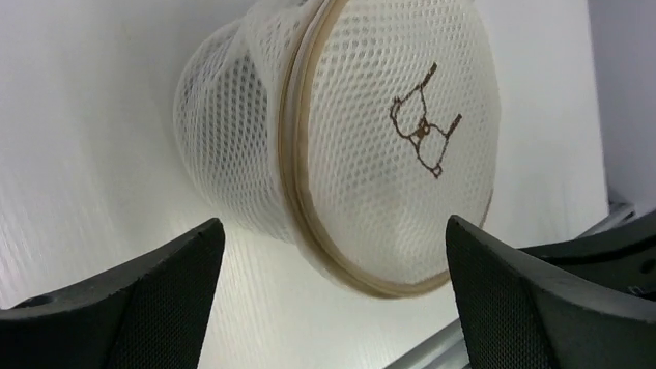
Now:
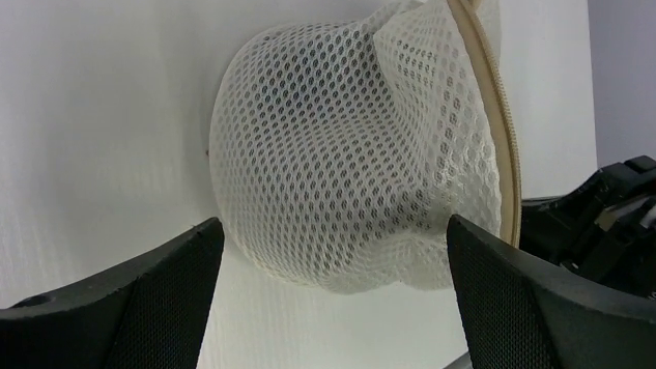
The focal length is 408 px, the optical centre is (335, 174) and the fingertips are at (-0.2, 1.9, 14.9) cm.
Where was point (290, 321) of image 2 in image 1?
[268, 300]
